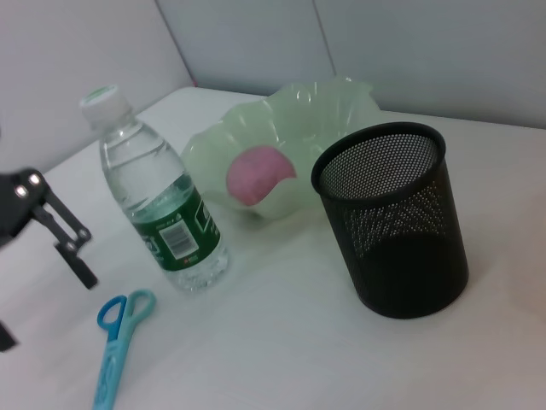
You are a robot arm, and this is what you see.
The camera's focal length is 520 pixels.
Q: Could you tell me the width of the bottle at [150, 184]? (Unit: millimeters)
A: 56 millimeters.
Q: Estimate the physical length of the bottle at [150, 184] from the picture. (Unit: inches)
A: 7.0 inches.
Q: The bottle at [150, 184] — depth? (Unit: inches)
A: 15.3 inches.
